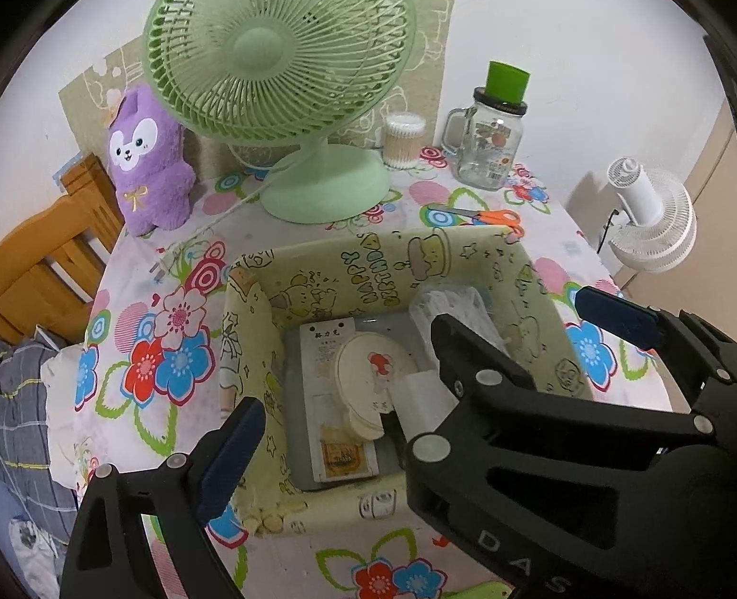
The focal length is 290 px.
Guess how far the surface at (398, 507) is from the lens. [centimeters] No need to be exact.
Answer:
10 centimeters
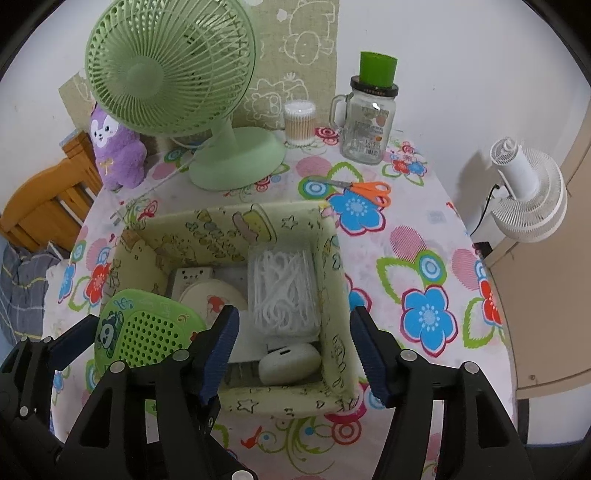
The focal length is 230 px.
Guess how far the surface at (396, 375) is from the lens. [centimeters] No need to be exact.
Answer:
7 centimeters
